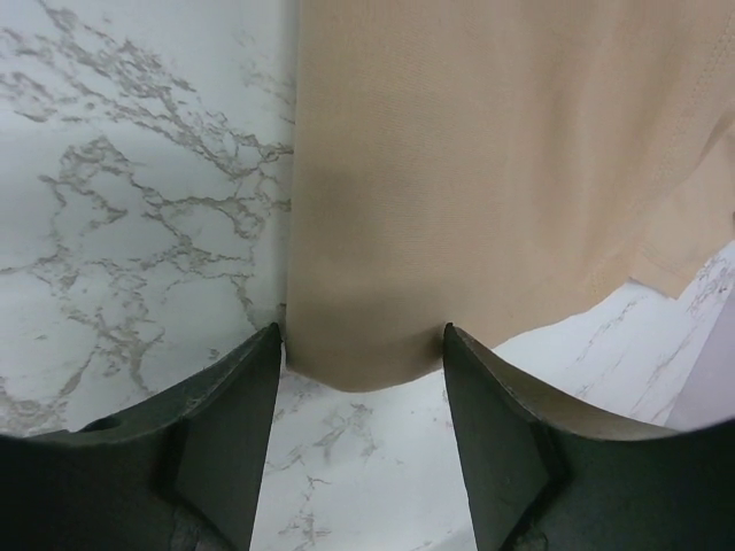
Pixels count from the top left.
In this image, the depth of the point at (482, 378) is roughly 10.0cm.
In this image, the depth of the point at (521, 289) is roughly 19.6cm.
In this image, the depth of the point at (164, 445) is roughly 6.5cm.
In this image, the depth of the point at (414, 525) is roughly 26.6cm.
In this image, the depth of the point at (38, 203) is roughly 10.2cm.
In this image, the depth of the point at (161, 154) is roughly 11.2cm.
